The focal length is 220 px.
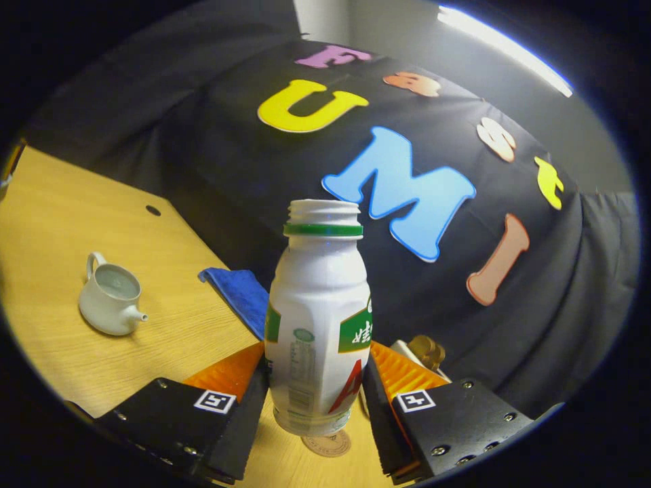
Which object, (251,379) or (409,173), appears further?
(409,173)

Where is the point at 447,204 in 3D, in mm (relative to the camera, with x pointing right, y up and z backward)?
(324, 120, -496)

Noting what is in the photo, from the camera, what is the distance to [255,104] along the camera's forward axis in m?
0.57

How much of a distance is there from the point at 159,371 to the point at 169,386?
0.16 m

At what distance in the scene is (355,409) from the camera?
27.3 cm

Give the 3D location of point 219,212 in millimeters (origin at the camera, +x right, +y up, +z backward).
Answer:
(-304, 105, -561)

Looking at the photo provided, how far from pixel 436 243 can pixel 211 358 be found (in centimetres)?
53.5

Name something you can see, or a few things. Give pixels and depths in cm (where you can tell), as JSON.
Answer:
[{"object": "blue cloth", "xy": [239, 291], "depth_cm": 40.7}, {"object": "round coaster", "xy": [328, 445]}, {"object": "white water bottle", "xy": [320, 305]}, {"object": "white teapot", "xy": [110, 298]}]

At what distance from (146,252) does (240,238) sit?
0.884ft

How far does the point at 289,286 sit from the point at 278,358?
0.148 feet

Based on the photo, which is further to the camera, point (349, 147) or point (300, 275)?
point (349, 147)

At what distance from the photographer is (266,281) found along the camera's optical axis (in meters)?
0.54

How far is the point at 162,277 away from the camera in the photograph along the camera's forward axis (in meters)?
0.29

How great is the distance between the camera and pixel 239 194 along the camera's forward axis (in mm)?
556

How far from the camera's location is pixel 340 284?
0.09 meters

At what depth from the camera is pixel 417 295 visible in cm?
48.6

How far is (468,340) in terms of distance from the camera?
18.13 inches
